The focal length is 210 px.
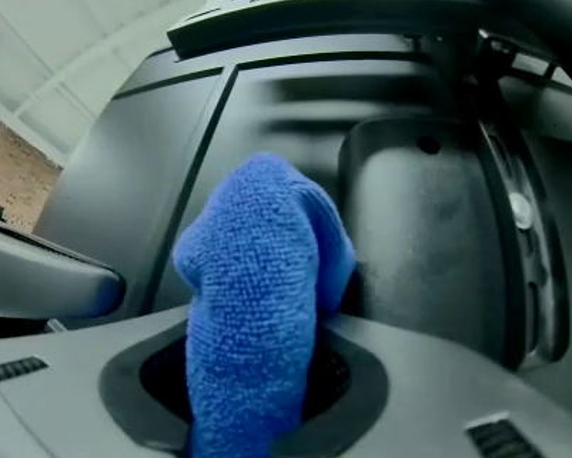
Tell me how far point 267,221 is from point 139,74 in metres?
0.401

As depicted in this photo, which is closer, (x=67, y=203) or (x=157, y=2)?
(x=67, y=203)

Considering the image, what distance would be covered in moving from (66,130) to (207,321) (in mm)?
4066

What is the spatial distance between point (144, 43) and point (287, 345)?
217.1cm

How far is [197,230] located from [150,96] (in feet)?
0.896

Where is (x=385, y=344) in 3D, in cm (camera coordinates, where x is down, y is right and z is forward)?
(3.8, 3.3, 6.6)

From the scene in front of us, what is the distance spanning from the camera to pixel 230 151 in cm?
15.8

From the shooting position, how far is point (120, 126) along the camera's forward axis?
206 millimetres

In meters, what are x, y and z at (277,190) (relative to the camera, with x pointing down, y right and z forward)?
(-0.012, -0.003, 0.067)

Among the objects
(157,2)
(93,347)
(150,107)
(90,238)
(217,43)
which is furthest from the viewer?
(157,2)

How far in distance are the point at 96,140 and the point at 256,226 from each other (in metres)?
0.315

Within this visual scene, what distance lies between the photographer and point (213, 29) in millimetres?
91

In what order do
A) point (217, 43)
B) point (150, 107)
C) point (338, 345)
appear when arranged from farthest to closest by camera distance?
point (150, 107) → point (217, 43) → point (338, 345)

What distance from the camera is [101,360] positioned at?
0.045 meters

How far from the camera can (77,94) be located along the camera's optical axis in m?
1.456

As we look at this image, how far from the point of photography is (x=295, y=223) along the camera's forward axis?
0.067 metres

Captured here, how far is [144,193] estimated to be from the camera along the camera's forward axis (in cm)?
16.1

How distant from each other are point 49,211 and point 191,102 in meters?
0.250

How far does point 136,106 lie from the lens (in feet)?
0.704

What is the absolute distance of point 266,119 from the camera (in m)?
0.163

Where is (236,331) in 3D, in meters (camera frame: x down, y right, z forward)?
(0.030, -0.014, 0.060)

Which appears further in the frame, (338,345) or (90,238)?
(90,238)
